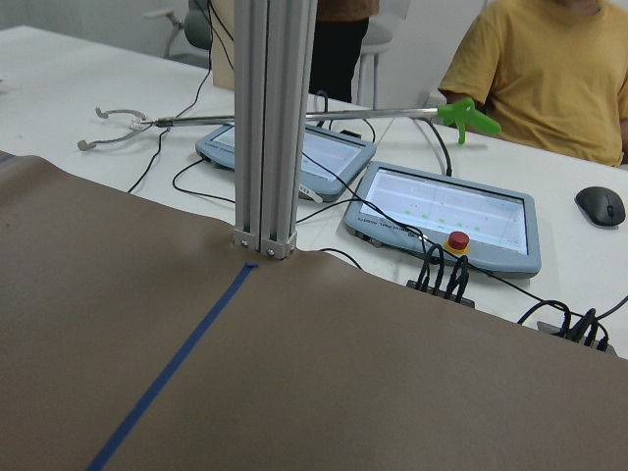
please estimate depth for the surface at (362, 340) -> In this image, the depth of the surface at (362, 340) is roughly 43.5 cm.
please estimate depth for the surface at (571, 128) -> In this image, the depth of the surface at (571, 128) is roughly 122.0 cm.
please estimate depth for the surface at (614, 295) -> In this image, the depth of the surface at (614, 295) is roughly 67.1 cm.
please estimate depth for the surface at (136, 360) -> In this image, the depth of the surface at (136, 360) is roughly 39.6 cm.
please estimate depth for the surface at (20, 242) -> In this image, the depth of the surface at (20, 242) is roughly 49.7 cm.
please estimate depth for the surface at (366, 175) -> In this image, the depth of the surface at (366, 175) is roughly 81.6 cm.
